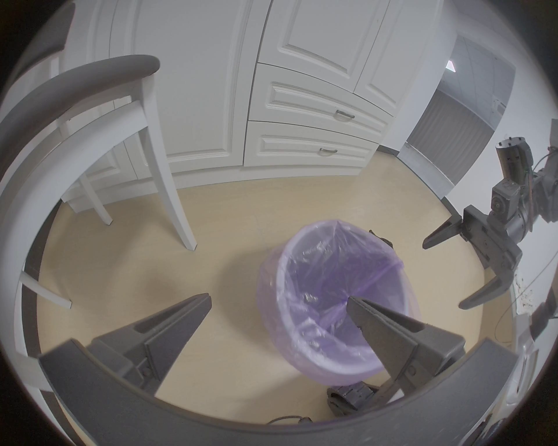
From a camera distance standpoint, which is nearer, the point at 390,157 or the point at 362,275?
the point at 362,275

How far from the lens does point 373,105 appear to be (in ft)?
1.68

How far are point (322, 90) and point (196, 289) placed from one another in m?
0.75

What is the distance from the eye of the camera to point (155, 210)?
45.5 cm

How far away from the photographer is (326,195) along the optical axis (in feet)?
2.36

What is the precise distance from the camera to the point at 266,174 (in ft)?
2.19

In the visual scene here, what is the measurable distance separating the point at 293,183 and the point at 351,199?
32.2cm

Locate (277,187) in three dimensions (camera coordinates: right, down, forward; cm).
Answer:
(-0.6, -16.3, 67.0)

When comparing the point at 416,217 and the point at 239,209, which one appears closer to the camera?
the point at 239,209

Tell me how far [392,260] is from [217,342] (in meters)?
0.41

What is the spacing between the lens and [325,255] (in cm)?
24.9

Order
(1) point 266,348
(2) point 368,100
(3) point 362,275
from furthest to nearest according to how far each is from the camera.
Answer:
(2) point 368,100 → (1) point 266,348 → (3) point 362,275

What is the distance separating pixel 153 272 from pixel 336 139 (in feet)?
2.86

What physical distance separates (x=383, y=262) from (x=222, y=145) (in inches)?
22.28

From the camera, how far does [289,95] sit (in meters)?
0.40

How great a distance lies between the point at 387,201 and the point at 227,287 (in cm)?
102.5

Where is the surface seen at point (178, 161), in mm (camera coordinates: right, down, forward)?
(-344, -214, 438)

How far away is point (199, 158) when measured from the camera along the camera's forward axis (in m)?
0.47

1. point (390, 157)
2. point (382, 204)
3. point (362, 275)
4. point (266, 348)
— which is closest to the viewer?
point (362, 275)

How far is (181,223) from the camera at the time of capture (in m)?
0.31

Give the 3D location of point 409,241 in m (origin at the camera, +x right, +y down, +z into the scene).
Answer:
(0.721, 0.097, 0.663)

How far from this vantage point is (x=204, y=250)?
0.42 meters

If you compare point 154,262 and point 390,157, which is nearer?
point 154,262
